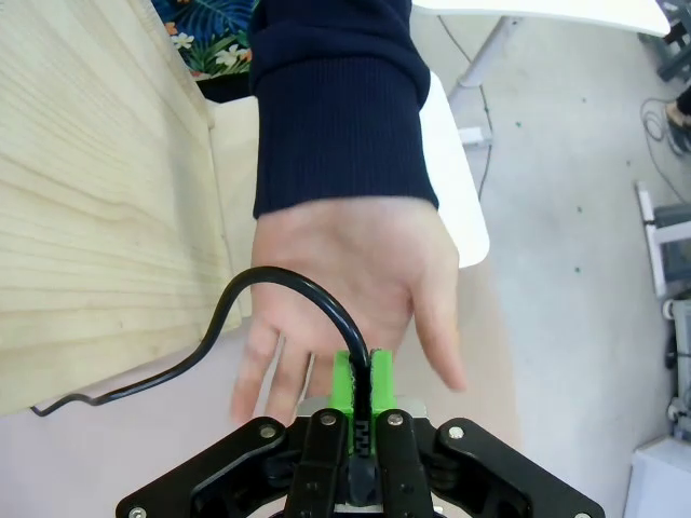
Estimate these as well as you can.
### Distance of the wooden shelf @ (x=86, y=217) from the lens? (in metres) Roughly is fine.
Approximately 0.11 m.

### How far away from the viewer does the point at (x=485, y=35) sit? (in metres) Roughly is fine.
Looks like 1.42 m.

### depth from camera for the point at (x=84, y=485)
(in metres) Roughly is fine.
Approximately 0.34 m.

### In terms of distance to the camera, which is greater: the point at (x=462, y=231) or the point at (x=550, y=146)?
The point at (x=550, y=146) is the more distant one.

